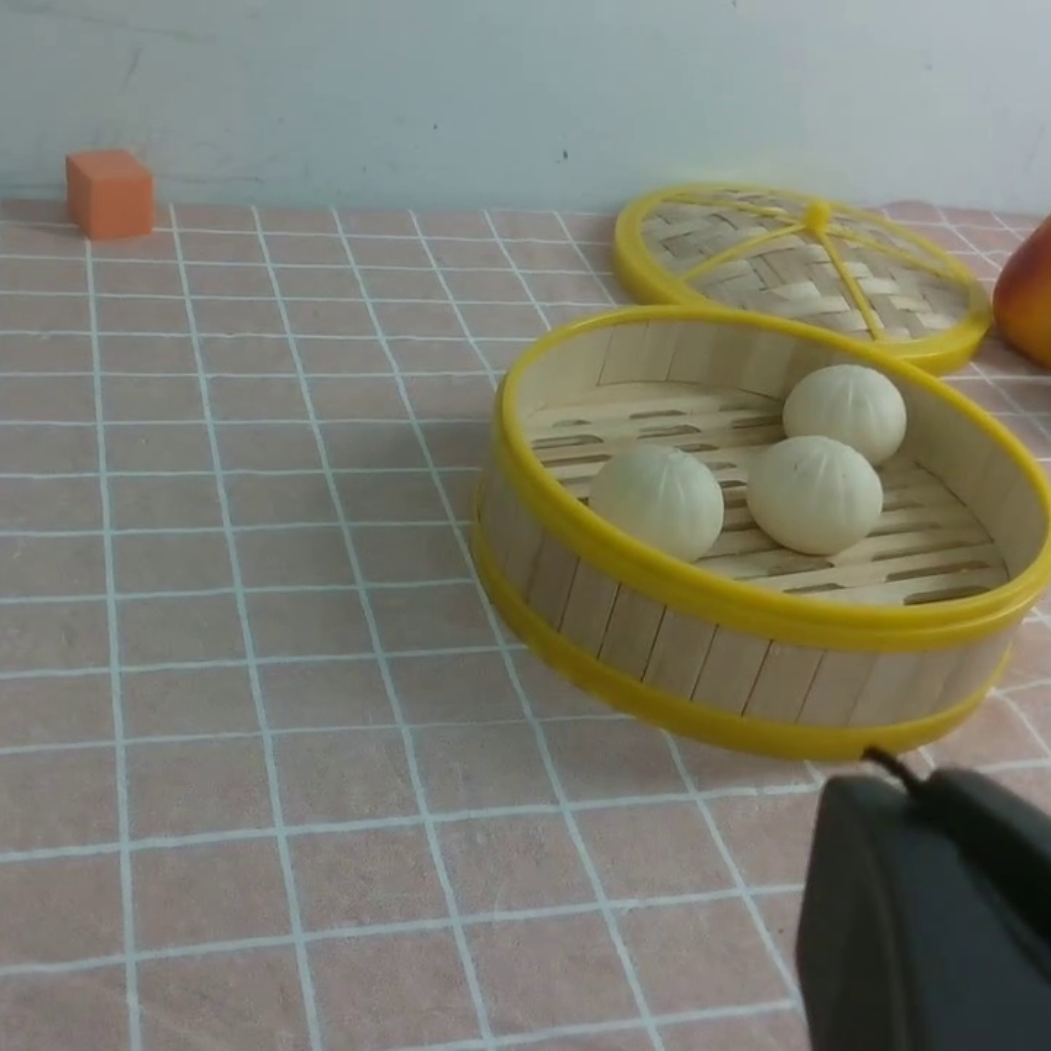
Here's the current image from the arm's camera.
1. will need to grip the basket located at x=788, y=654, how wide is it
(Unit: cm) Leave out the unit.
19.5
2. How far away from the viewer does the basket located at x=788, y=654 sit in cm? Leave out the unit.
43.8
